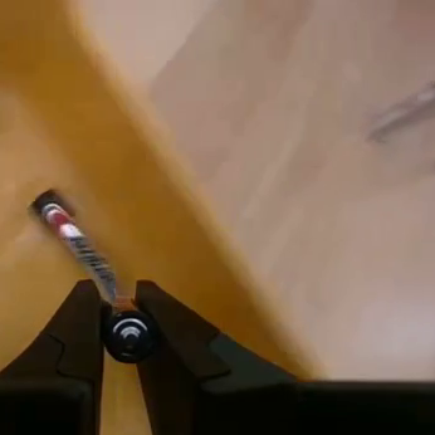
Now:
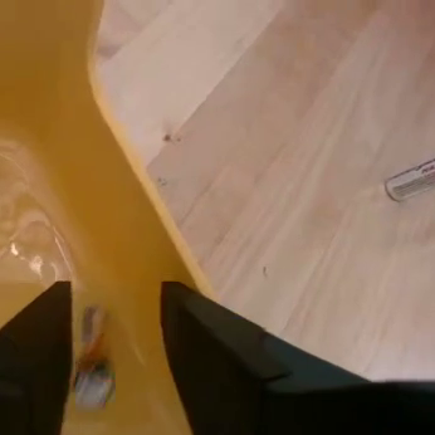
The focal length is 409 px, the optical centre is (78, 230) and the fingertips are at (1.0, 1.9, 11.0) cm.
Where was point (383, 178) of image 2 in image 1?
[365, 118]
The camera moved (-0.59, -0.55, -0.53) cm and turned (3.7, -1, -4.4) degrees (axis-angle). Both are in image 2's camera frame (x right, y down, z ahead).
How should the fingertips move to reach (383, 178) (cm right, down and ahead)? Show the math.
In image 1: (365, 118)
Lens distortion: small, but the parallax is too slight for a reliable depth
Depth by eye ≈ 23.8 cm
Right of the camera ≈ 18.0 cm
Down from the camera ≈ -3.1 cm
Offset = (right, down, depth) - fingertips = (18.0, -3.1, 23.8) - (1.0, 1.9, 11.0) = (17.0, -5.0, 12.8) cm
Between the fingers? no
